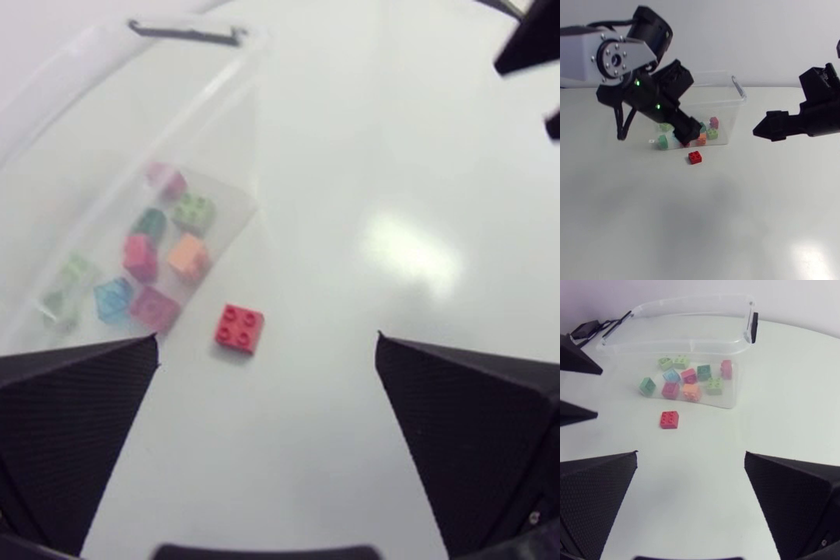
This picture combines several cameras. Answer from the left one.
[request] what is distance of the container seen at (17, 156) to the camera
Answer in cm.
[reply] I'd say 22.7 centimeters.
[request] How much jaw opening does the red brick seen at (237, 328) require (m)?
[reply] That'd be about 0.034 meters.
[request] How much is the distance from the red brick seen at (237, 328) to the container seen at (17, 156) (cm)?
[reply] Somewhere around 23.0 centimeters.
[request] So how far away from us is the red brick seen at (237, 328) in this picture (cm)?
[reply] The depth is 27.2 centimeters.
